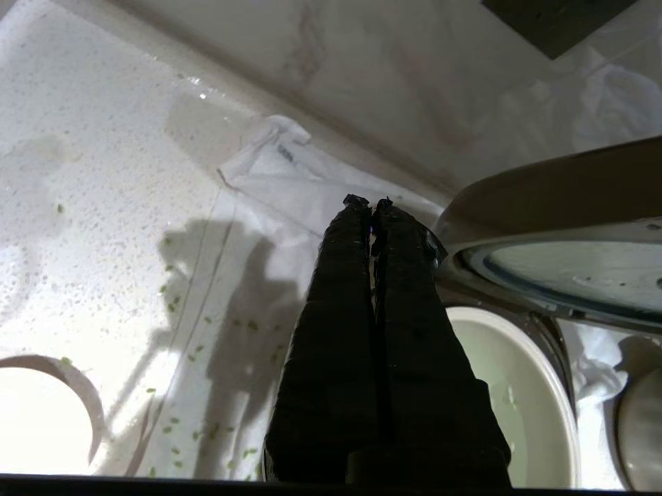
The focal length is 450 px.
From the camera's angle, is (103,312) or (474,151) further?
(474,151)

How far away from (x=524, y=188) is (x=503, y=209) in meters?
0.013

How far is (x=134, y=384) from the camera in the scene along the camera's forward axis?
1.290 ft

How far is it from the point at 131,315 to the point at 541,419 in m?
0.400

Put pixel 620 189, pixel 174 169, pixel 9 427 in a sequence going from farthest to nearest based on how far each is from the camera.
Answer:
pixel 174 169 > pixel 9 427 > pixel 620 189

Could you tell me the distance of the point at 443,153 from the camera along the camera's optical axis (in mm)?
576

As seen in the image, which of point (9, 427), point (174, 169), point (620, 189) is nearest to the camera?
point (620, 189)

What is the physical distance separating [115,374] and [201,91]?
31.6 cm

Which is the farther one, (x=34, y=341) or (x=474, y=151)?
(x=474, y=151)

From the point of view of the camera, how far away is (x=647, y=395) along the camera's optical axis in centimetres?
63.0

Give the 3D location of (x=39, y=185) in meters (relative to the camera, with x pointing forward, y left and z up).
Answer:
(0.397, 0.261, 0.056)

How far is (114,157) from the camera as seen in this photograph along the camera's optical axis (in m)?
0.438

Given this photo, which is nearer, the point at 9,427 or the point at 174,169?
the point at 9,427

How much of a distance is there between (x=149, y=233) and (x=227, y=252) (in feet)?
0.258

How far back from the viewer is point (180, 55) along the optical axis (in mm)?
501

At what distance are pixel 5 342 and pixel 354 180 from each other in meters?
0.382

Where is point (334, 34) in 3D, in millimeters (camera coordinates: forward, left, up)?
(455, -3, 215)

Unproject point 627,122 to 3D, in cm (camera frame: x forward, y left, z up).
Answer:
(49.5, -32.3, 13.6)

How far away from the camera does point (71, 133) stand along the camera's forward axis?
42.4cm

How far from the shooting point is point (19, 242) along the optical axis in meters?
0.377

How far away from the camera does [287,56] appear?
48.7 cm

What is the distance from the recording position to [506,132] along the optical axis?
1.747 feet

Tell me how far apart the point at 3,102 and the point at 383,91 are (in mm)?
372
